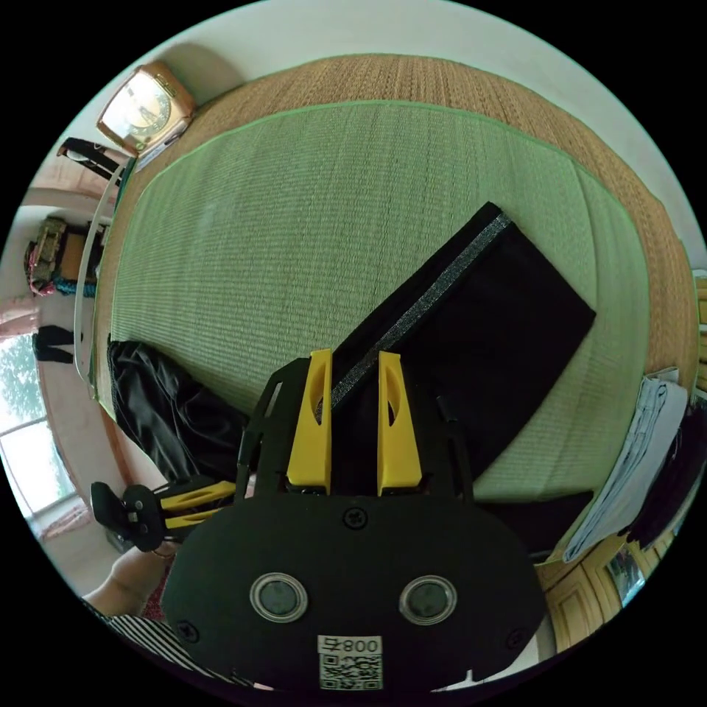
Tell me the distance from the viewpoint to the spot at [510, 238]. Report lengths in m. 0.160 meters
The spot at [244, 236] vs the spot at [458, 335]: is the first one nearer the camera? no
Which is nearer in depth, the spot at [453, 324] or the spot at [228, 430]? the spot at [453, 324]
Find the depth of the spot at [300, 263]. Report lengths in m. 0.220 meters
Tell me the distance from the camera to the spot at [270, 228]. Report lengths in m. 0.223 meters
